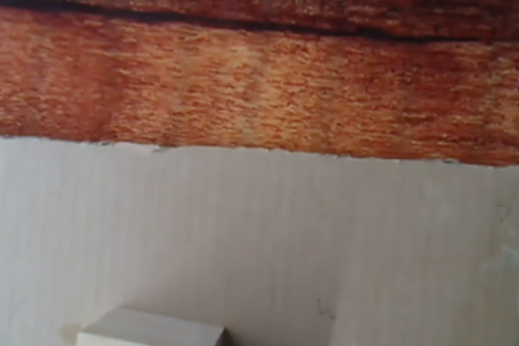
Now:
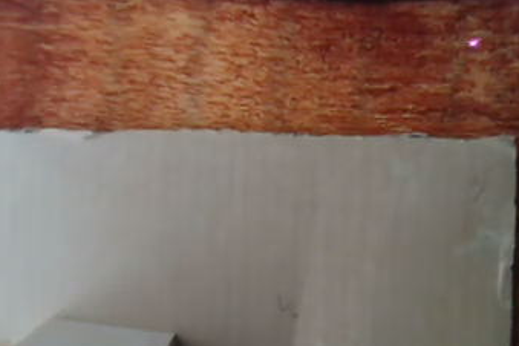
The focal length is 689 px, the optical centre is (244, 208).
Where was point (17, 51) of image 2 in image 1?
[99, 74]
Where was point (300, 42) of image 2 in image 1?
[347, 74]
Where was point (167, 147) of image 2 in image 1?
[225, 163]
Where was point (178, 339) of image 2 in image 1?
[227, 332]
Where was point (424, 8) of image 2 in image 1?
[460, 48]
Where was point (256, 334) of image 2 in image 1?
[296, 333]
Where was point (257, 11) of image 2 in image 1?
[310, 46]
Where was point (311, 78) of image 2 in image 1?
[355, 107]
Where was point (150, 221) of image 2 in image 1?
[207, 227]
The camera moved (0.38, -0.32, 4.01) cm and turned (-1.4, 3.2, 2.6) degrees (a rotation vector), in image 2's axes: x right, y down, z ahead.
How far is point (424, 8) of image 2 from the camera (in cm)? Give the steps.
Match in image 1: (460, 48)
Lens distortion: small
Without the rotation = (460, 48) rotated by (1.4, -3.2, -2.6) degrees = (412, 24)
Disparity in y = 24 - 8 = 16 px
Pixels from centre = 24 - 208 = -184 px
Depth = (focal length · move down - pixels from centre · move ahead) / disparity = (689 · (-0.32) - (-184) · 4.01) / 16 = (-220.48 - (-737.84)) / 16 = 517.36 / 16 = 32.3 cm
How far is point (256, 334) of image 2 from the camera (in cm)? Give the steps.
Match in image 1: (296, 333)
Lens distortion: small
Without the rotation = (296, 333) rotated by (1.4, -3.2, -2.6) degrees = (262, 314)
Disparity in y = 314 - 334 = -20 px
Pixels from centre = 314 - 208 = 106 px
Depth = (focal length · move down - pixels from centre · move ahead) / disparity = (689 · (-0.32) - 106 · 4.01) / (-20) = (-220.48 - 425.06) / (-20) = -645.54 / (-20) = 32.3 cm
